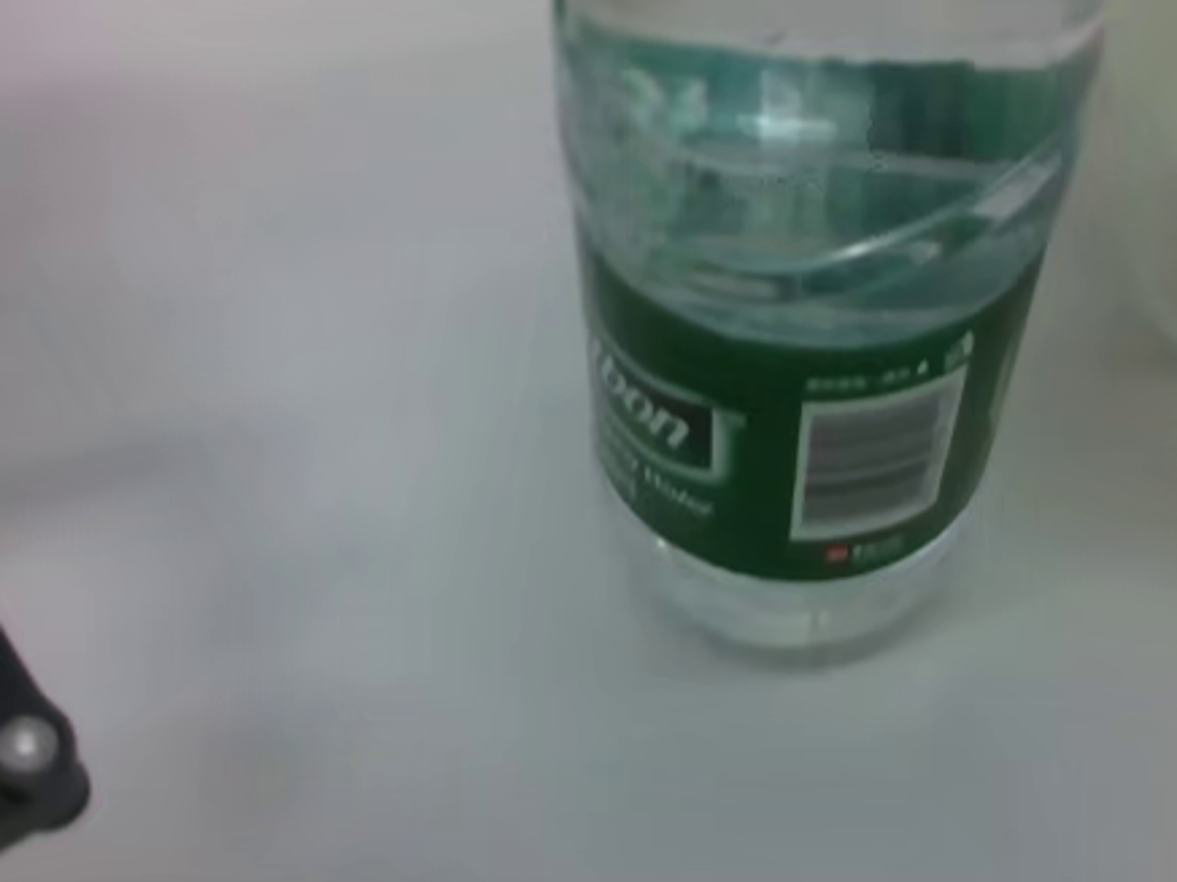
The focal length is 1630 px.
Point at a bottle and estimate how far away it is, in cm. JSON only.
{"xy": [827, 93], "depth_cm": 15.9}
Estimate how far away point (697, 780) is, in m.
0.240
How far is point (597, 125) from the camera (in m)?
0.173
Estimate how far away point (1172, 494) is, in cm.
26.9
